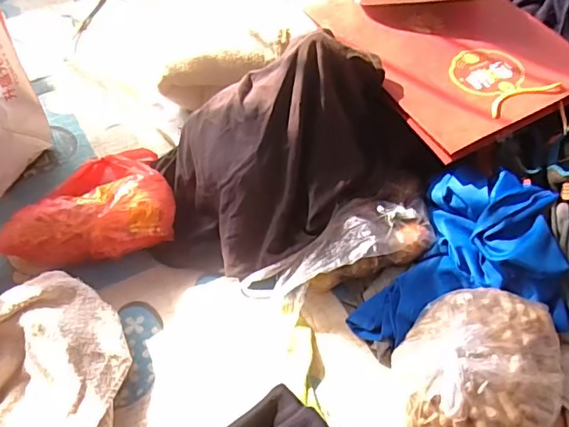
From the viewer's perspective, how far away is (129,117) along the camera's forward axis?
93.0cm

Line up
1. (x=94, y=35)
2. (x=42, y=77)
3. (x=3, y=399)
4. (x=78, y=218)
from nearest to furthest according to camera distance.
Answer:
(x=3, y=399), (x=78, y=218), (x=42, y=77), (x=94, y=35)

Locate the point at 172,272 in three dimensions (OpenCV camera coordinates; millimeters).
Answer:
(-161, 84, 756)

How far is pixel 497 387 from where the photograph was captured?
20.82 inches

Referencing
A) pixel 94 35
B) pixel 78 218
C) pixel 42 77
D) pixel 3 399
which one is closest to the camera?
pixel 3 399

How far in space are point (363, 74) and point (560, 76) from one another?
0.993ft

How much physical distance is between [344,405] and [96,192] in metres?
0.428

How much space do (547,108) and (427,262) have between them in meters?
0.280

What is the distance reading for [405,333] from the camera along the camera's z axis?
2.120 ft

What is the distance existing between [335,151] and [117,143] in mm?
424

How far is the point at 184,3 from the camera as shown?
118.4cm

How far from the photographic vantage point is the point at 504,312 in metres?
0.586

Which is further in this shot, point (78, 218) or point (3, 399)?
point (78, 218)

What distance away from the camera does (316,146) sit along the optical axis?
26.23 inches

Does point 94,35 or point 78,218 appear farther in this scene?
point 94,35

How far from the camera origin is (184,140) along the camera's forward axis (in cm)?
75.1

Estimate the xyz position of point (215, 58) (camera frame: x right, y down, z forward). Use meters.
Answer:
(-0.109, -0.245, 0.833)

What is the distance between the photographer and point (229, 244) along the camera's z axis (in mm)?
695

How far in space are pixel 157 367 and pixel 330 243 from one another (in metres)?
0.266

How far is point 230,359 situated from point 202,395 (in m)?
0.055

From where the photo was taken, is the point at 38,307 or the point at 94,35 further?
the point at 94,35

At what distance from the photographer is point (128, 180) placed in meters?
0.719

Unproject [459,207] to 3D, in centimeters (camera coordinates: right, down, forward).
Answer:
(22.5, -0.8, 67.5)
